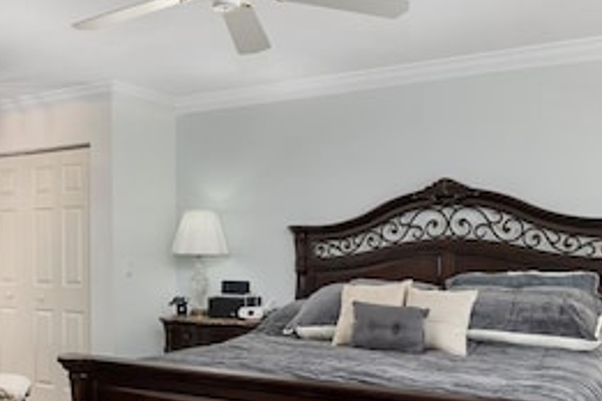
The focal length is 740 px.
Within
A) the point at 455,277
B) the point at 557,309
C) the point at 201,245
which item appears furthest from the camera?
the point at 201,245

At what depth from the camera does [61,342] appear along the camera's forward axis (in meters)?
5.43

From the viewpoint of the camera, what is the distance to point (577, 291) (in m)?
3.94

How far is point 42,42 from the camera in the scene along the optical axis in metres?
4.19

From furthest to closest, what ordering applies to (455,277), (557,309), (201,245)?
(201,245) > (455,277) > (557,309)

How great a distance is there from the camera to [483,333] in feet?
12.2

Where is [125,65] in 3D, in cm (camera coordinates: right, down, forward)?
(-115, -87, 480)

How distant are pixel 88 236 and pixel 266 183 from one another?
1361 millimetres

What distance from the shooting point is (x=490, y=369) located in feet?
10.0

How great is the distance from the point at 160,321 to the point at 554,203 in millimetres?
2880

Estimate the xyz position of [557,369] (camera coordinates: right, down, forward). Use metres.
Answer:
(1.04, 0.70, 3.08)

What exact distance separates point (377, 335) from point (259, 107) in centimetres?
245

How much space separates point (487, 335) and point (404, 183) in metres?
1.48

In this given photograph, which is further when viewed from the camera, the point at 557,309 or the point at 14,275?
the point at 14,275

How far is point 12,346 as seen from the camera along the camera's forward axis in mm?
5674

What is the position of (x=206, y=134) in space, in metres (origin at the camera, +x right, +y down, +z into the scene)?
(-0.74, -0.50, 5.74)

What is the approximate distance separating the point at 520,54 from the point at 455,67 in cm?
39

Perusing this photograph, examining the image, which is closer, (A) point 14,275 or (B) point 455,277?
(B) point 455,277

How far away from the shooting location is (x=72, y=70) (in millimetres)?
4859

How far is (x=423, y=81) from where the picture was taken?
4.92 metres

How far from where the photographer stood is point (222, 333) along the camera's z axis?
504 centimetres

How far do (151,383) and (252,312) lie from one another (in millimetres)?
2116
